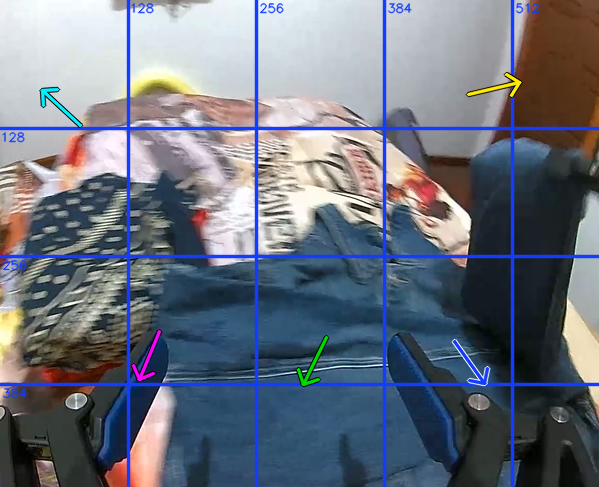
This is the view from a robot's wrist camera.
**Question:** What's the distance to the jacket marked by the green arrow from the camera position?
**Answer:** 232 mm.

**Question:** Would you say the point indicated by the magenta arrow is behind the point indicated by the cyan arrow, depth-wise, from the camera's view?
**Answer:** No.

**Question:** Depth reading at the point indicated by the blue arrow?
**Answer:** 248 mm.

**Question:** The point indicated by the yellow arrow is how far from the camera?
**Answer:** 1503 mm.

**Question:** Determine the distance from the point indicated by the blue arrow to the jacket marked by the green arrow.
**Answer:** 181 mm.

